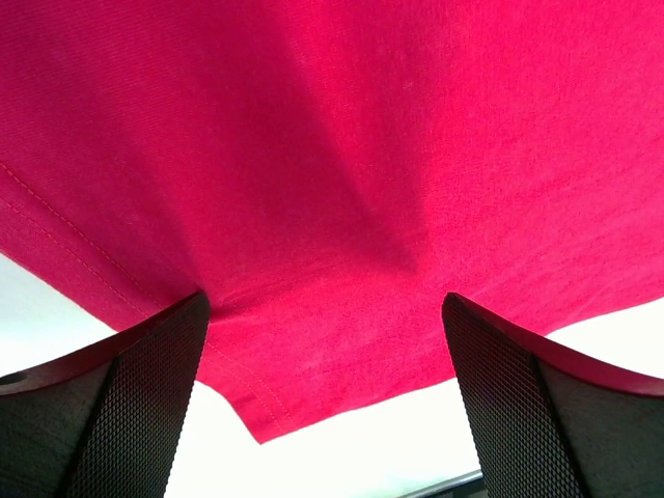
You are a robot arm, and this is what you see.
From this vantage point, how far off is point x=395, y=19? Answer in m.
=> Somewhere near 0.096 m.
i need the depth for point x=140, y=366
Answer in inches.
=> Roughly 3.7 in from the viewpoint.
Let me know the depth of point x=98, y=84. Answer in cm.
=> Around 9.4 cm.
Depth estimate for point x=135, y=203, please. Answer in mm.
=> I'd estimate 116 mm.
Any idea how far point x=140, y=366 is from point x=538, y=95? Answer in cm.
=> The distance is about 12.8 cm.
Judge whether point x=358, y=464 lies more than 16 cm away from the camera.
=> yes
